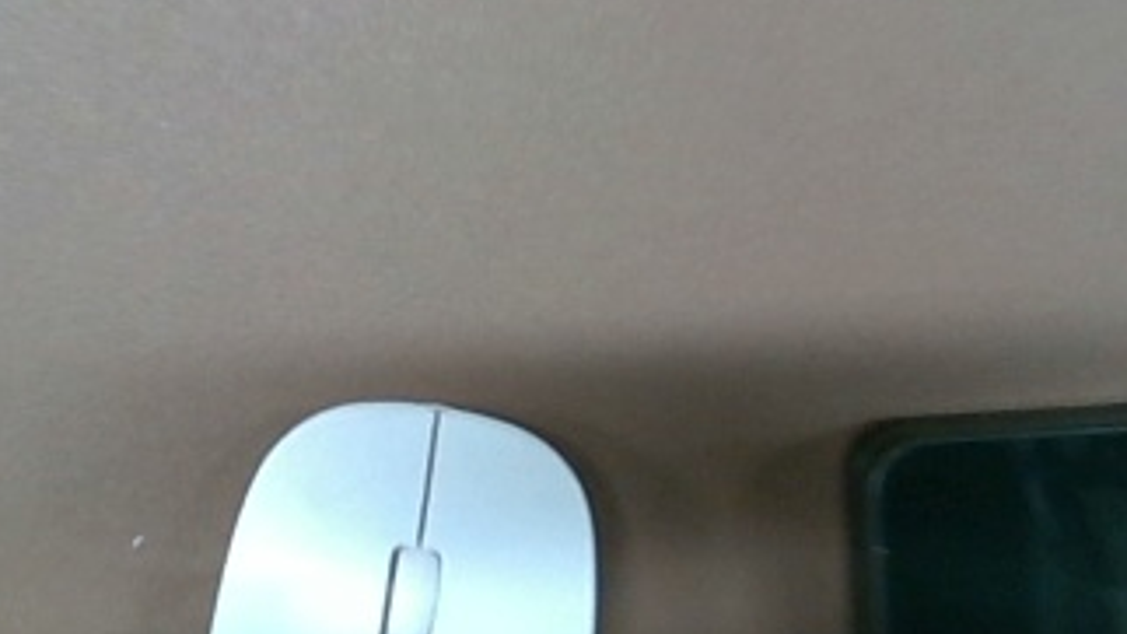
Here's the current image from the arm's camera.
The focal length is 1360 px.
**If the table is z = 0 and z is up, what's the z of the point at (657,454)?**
about 0.000 meters

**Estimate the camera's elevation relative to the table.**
about 0.218 meters

